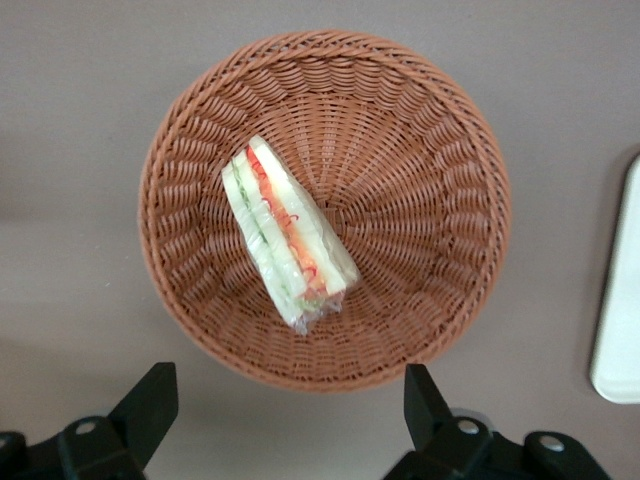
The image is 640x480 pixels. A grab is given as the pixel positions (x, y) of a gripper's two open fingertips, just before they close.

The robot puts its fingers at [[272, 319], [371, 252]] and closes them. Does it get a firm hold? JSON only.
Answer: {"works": true}

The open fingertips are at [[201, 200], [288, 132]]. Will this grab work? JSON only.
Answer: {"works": false, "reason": "off_balance"}

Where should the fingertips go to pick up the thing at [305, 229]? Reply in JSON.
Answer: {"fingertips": [[268, 297], [361, 260]]}

